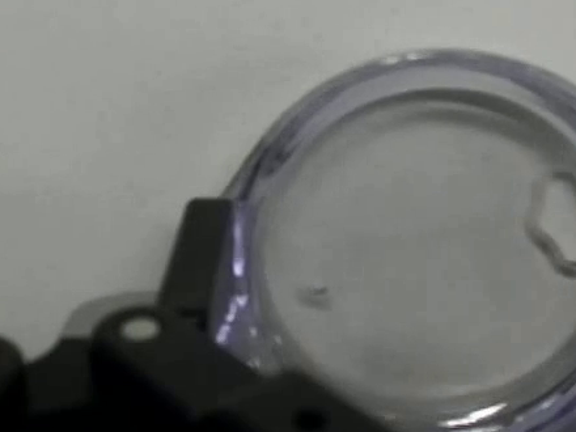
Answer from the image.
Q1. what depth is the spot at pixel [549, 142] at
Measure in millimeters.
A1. 168 mm

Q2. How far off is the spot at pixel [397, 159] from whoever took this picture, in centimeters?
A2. 17.1 cm

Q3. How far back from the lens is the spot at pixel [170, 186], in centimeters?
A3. 17.5 cm

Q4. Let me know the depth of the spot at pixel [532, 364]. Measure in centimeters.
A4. 18.3 cm

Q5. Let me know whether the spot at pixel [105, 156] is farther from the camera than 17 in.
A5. no

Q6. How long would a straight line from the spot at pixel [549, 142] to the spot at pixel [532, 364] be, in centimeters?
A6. 4.3 cm

